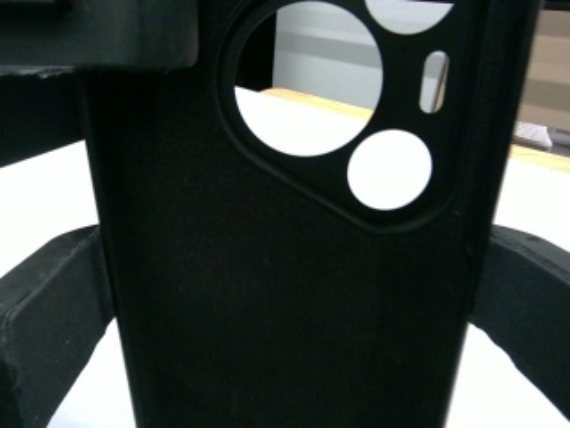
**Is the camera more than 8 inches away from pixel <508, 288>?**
Nope.

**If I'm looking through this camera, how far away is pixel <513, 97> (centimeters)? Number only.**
8.1

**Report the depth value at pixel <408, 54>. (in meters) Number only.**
0.082

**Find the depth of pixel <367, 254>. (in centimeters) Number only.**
8.0

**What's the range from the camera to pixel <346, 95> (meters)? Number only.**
1.599

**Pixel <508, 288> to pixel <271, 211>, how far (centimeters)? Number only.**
5.0

